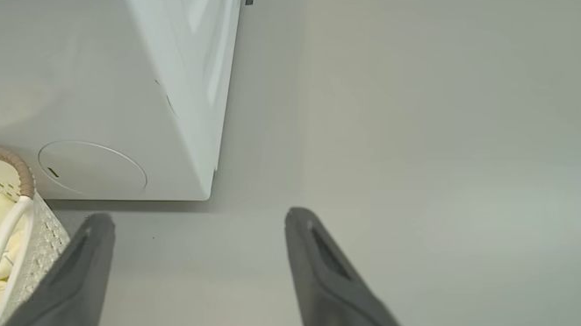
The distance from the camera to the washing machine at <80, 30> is two hundred fifty millimetres.
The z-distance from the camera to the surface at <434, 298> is three hundred ninety-seven millimetres.
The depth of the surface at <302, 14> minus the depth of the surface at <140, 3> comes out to three hundred seventy-five millimetres.
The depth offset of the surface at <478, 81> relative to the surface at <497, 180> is seventy-six millimetres.
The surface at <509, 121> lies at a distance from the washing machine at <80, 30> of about four hundred forty millimetres.
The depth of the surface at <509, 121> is five hundred five millimetres.
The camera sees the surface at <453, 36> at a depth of five hundred eighty-five millimetres.
